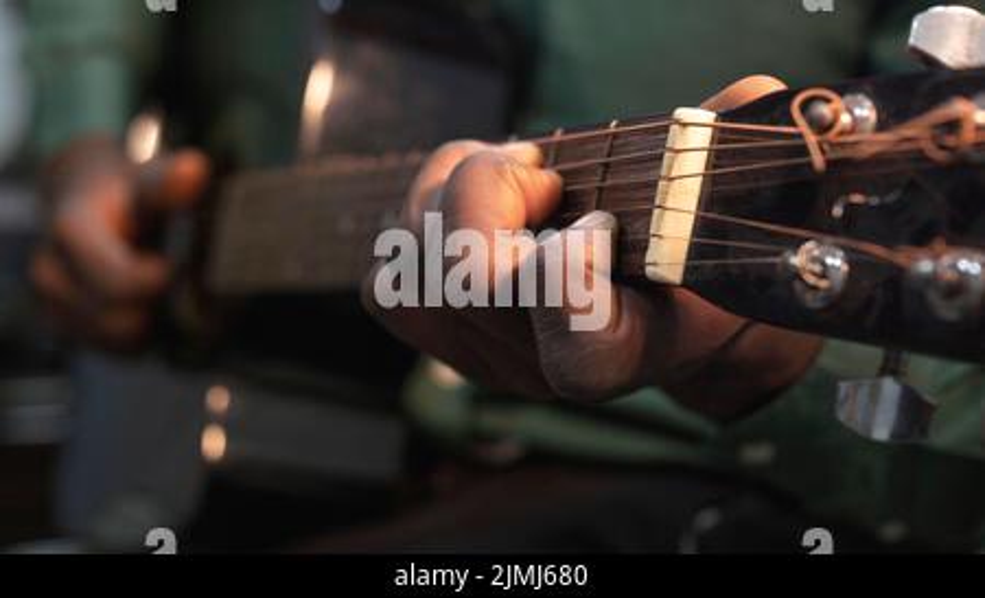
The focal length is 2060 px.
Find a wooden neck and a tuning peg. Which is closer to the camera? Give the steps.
Wooden neck: at (373, 196), depth ≈ 62.7 cm
Tuning peg: at (885, 406), depth ≈ 43.6 cm
Comparison: 43.6 < 62.7
Closer to the camera: tuning peg
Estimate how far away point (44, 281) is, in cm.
92.1
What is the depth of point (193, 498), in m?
0.80
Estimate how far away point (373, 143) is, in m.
0.73
